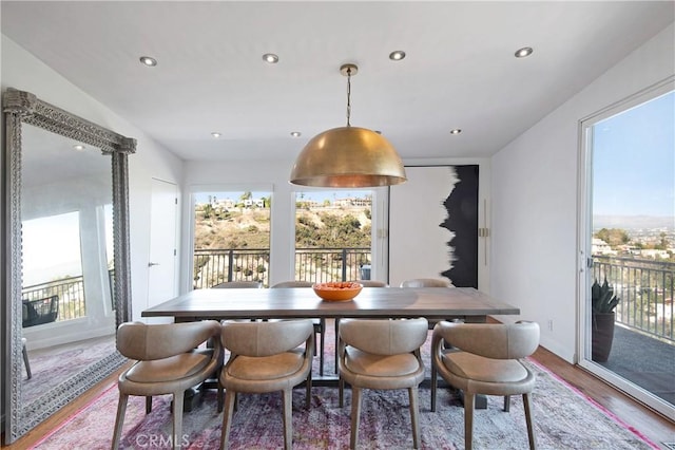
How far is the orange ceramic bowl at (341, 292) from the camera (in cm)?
236.3
